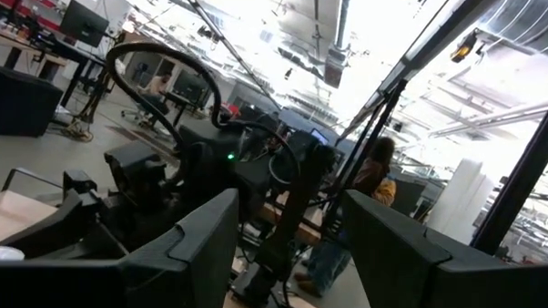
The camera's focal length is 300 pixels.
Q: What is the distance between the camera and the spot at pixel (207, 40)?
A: approximately 5.17 metres
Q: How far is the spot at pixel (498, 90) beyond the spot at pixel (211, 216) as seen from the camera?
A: approximately 3.39 metres
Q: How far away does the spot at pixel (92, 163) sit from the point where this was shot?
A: approximately 3.06 metres
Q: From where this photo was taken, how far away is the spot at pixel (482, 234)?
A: approximately 0.61 metres
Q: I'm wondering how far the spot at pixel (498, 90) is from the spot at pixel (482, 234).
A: approximately 3.73 metres
